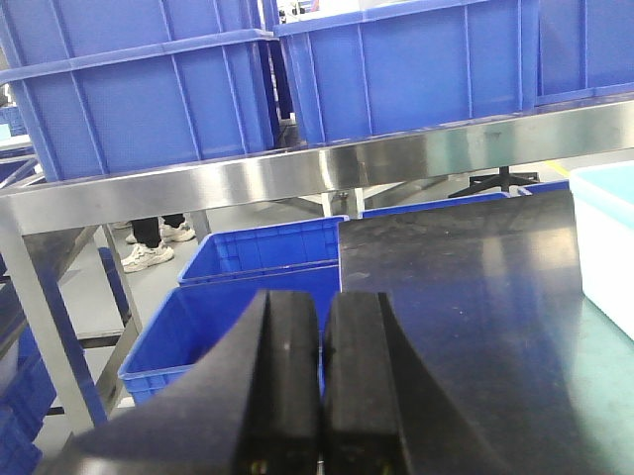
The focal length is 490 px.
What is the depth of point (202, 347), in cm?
113.3
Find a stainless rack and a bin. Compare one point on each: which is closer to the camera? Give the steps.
Stainless rack: pixel (298, 172), depth: about 62.1 cm
Bin: pixel (606, 238), depth: about 33.4 cm
Depths: 33.4 < 62.1
Answer: bin
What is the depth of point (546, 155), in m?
0.60
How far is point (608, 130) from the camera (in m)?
0.58
